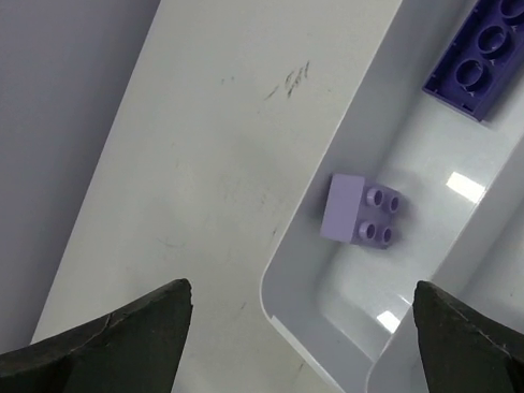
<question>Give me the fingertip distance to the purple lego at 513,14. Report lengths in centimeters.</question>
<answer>Approx. 14.9 centimeters</answer>
